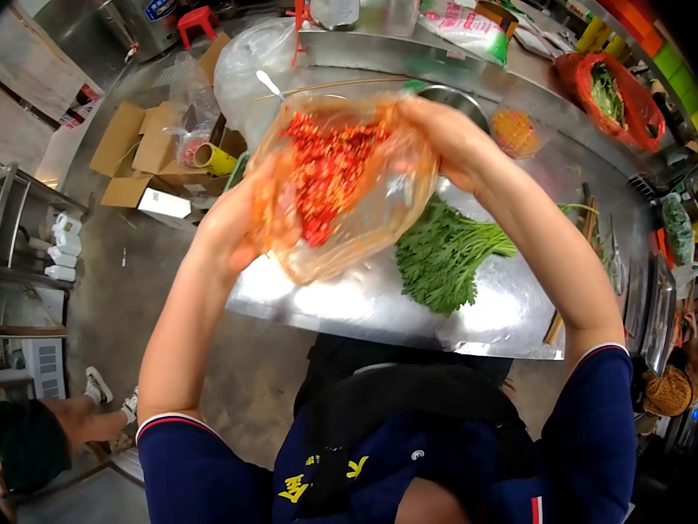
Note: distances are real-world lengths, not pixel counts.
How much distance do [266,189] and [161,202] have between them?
1.027 metres

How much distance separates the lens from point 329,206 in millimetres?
249

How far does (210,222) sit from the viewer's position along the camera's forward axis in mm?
202

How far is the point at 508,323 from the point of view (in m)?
0.451

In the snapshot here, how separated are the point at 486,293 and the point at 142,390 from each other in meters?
0.626

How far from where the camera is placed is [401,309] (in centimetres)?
43.0

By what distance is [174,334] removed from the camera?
0.661 feet

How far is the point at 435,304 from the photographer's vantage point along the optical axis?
1.317ft

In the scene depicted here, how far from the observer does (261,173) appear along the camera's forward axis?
225 millimetres

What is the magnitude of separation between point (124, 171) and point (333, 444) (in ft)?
4.838

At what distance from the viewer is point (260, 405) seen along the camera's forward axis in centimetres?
103.5

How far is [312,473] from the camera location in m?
0.166

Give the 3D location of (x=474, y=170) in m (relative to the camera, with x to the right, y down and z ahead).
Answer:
(0.106, -0.076, 0.198)

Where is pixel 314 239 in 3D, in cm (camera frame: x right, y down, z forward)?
(-3.4, -2.2, 26.1)

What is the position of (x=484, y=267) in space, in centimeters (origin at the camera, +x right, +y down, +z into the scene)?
(25.1, 1.0, 44.9)
